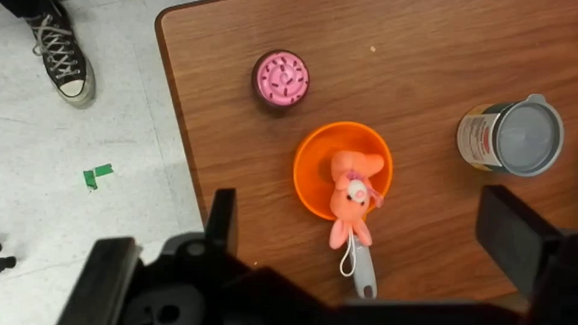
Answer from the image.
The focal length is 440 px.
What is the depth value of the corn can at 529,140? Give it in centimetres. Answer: approximately 38.7 centimetres
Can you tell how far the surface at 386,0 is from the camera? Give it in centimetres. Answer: approximately 41.7 centimetres
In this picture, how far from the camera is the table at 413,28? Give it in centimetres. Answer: approximately 42.2 centimetres
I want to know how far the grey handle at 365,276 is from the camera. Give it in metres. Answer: approximately 0.400 metres
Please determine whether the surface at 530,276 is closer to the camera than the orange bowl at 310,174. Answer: yes
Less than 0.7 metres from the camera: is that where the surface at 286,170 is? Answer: yes
